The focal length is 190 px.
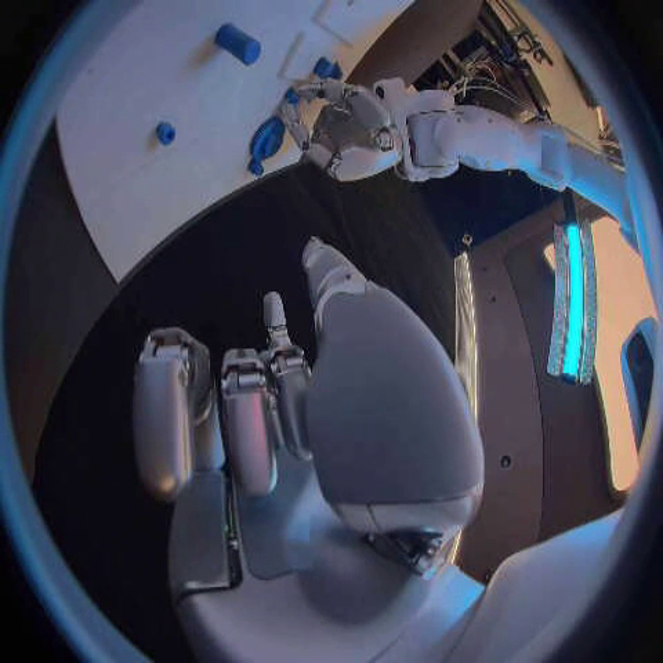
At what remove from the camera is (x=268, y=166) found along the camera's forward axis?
0.912 ft

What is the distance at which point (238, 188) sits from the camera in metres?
0.252

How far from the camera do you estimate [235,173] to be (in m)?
0.217

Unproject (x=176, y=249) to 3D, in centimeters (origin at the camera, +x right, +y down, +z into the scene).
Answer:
(-21.3, -9.3, 20.1)

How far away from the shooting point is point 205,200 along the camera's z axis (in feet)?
0.668

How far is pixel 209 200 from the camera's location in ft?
0.692

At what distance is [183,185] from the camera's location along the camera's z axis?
14.8cm

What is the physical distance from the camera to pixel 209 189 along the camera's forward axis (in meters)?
0.195

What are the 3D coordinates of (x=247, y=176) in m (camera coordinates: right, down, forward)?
(-0.130, -0.205, 0.249)

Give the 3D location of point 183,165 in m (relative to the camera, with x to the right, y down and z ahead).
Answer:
(-0.150, -0.139, 0.128)

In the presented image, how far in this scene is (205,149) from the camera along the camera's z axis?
0.139 metres

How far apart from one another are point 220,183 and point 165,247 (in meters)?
0.106

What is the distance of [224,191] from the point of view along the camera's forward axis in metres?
0.226
